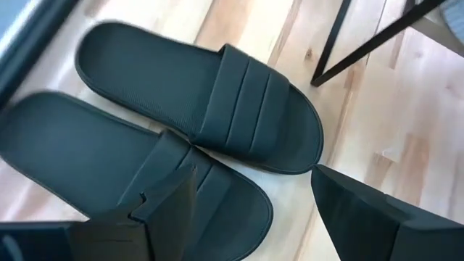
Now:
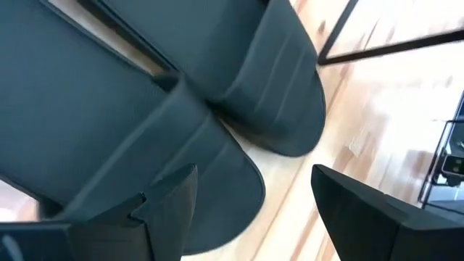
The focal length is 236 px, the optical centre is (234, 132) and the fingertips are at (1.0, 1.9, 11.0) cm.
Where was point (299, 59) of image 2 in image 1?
[266, 90]
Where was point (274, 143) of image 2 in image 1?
[269, 164]
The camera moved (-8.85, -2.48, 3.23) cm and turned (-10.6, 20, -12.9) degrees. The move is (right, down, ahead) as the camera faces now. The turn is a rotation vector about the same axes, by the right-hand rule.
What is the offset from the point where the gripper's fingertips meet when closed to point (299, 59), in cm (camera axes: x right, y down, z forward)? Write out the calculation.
Same point in image 1: (266, 90)
Lens distortion: small
Corrected for the turn = (266, 90) rotated by (10.6, -20, 12.9) degrees = (197, 42)
Disparity in x = 197 - 299 = -102 px
Pixels from centre = 197 - 234 = -37 px
Depth = (focal length * move right - pixels from centre * move ahead) / disparity = (236 * (-8.85) - (-37) * 3.23) / (-102) = (-2088.6 - (-119.51)) / (-102) = -1969.09 / (-102) = 19.3 cm
Right of the camera ~ 5.4 cm
Down from the camera ~ -6.1 cm
Offset = (right, down, depth) - fingertips = (5.4, -6.1, 19.3) - (1.0, 1.9, 11.0) = (4.4, -8.0, 8.3) cm
Would closing now pinch that exact spot? no
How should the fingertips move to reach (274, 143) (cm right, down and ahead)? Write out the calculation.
Same point in image 1: (269, 164)
Lens distortion: small
Corrected for the turn = (269, 164) rotated by (10.6, -20, 12.9) degrees = (183, 118)
Disparity in x = 183 - 274 = -91 px
Pixels from centre = 183 - 234 = -51 px
Depth = (focal length * move right - pixels from centre * move ahead) / disparity = (236 * (-8.85) - (-51) * 3.23) / (-91) = (-2088.6 - (-164.73)) / (-91) = -1923.87 / (-91) = 21.1 cm
Right of the camera = (x - centre x) * depth / focal length = (274 - 234) * 21.1 / 236 = 3.6 cm
Down from the camera = (y - centre y) * depth / focal length = (143 - 132) * 21.1 / 236 = 1.0 cm
Offset = (right, down, depth) - fingertips = (3.6, 1.0, 21.1) - (1.0, 1.9, 11.0) = (2.6, -0.9, 10.1) cm
Would closing now pinch that exact spot? no
